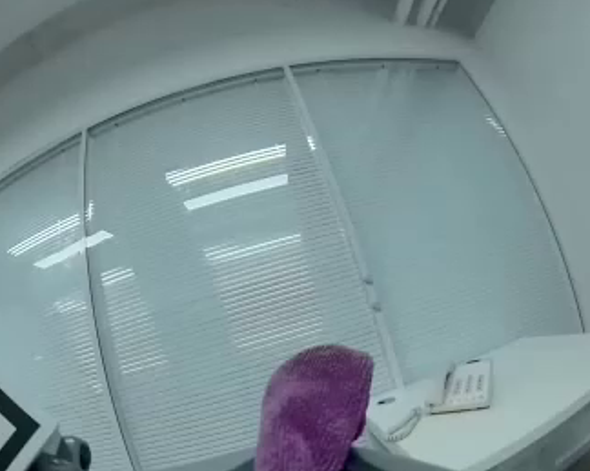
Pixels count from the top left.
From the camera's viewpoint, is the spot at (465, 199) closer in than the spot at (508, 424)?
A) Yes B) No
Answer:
B
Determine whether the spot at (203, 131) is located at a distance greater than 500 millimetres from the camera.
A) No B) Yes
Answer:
B
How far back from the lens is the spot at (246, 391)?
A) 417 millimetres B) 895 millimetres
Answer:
B
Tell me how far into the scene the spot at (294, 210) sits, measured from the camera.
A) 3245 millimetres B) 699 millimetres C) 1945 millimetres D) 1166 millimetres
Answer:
D
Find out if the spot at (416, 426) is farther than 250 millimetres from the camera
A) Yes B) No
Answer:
A
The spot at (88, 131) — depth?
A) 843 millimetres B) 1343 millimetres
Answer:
B
